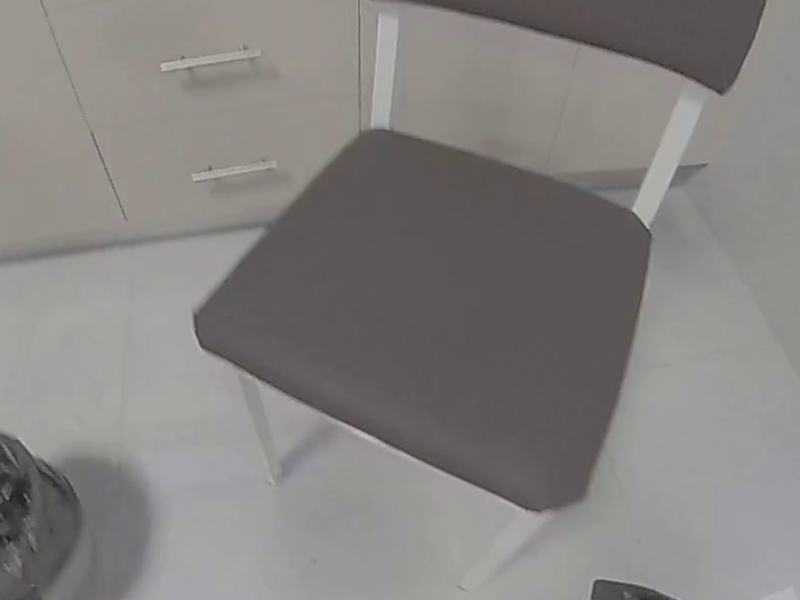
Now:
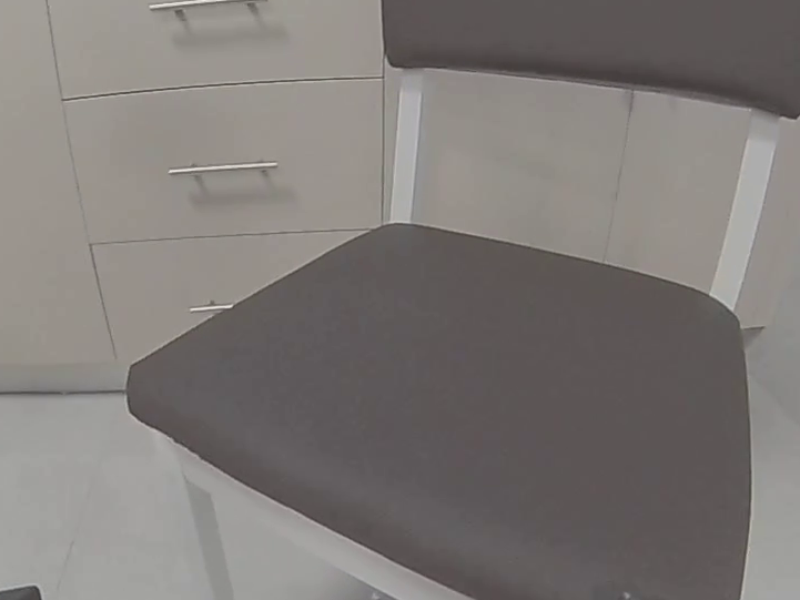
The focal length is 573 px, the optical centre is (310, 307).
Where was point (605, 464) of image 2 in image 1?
[519, 381]
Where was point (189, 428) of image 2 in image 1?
[248, 362]
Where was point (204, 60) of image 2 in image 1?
out of view
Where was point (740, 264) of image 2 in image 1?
[661, 187]
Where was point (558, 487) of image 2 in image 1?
[488, 400]
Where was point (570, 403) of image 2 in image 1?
[503, 329]
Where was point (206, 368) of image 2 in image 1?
[251, 312]
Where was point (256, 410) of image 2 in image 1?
[294, 349]
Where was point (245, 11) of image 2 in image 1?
out of view
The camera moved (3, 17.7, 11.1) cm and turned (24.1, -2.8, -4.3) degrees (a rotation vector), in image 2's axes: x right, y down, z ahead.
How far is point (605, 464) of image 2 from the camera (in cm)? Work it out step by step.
Same point in image 1: (519, 381)
Lens distortion: too large to triangulate
Depth by eye ≈ 27.9 cm
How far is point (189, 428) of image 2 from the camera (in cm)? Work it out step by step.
Same point in image 1: (248, 362)
Lens distortion: small
Corrected for the turn = (248, 362) rotated by (-24.1, 2.8, 4.3) degrees = (255, 626)
Shift in y = 626 - 428 = 198 px
Pixels from centre = 626 - 307 = 319 px
Depth = (focal length × move down - pixels from centre × move ahead) / shift = (573 × 17.7 - 319 × 11.1) / 198 = (10142.1 - 3540.9) / 198 = 6601.2 / 198 = 33.3 cm
